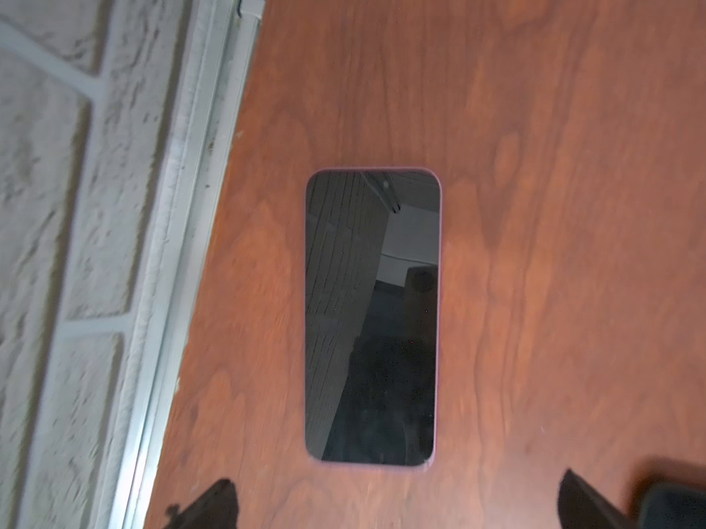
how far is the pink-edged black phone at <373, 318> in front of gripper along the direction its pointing Close to 9.5 centimeters.
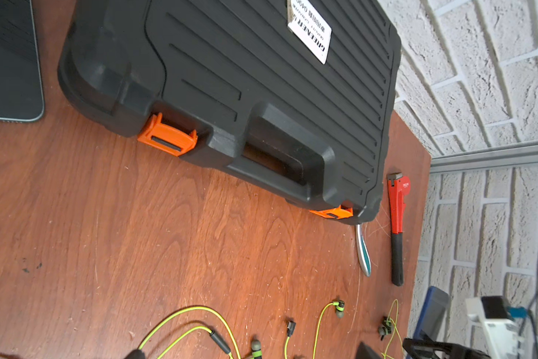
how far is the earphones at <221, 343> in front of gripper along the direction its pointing Close to 12.6 centimeters.
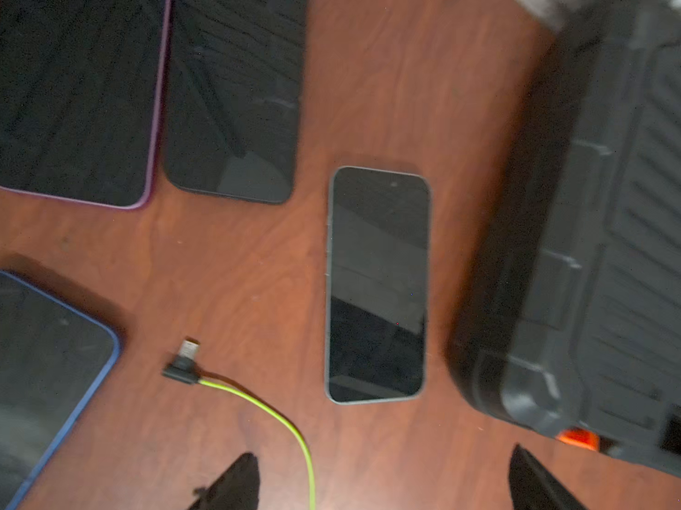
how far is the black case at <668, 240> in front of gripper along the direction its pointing Close to 13.1 centimeters.
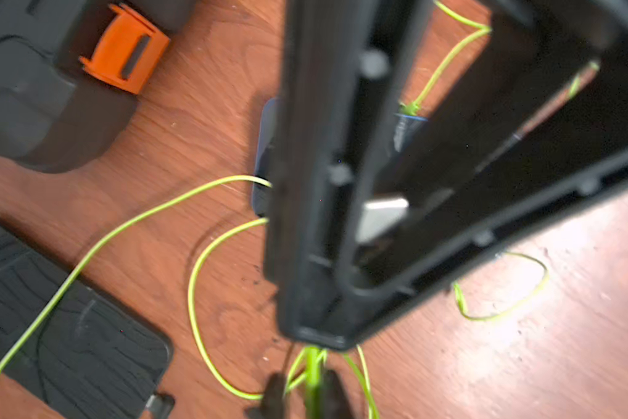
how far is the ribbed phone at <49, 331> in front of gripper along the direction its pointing Close to 12.1 centimeters.
